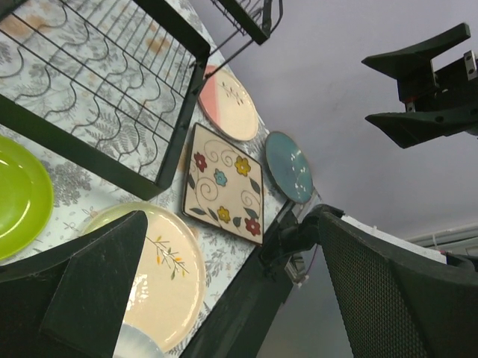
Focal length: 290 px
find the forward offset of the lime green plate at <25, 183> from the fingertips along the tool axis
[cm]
13.4
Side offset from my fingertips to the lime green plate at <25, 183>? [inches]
left 9.6
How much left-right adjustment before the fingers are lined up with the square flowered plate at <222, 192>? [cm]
left 2.1
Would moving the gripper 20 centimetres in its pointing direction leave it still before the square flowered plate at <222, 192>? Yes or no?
yes
